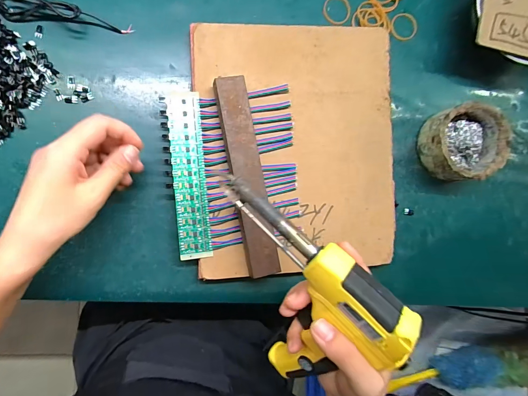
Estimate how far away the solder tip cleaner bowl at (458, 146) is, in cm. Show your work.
Edge pixels: (416, 141), (511, 141)
Physical size ~ 10.7 cm
Apparent size = 511 - 416 = 95 px
Focal length ~ 310 px
Depth = focal length * physical size / apparent size = 310 * 10.7 / 95 = 34.9 cm
